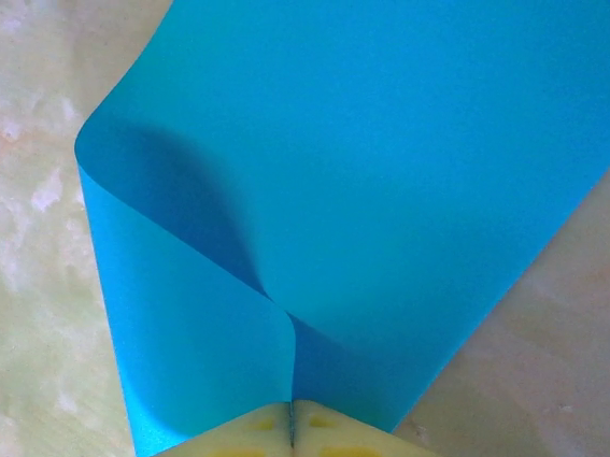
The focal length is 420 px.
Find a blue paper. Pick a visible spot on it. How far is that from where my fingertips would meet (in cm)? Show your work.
Where the fingertips would meet: pixel (291, 422), depth ≈ 9.3 cm
Blue paper: pixel (325, 180), depth ≈ 8.8 cm
Ahead = object depth − fingertip depth = 8.8 − 9.3 = -0.5 cm
Right of the fingertips ≈ 0.7 cm
Down from the fingertips ≈ -5.3 cm
Distance = √(ahead² + right² + down²) = √((-0.5)² + 0.7² + (-5.3)²) = 5.4 cm
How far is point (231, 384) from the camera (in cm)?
9.8
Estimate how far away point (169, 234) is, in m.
0.102
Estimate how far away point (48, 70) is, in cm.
11.8
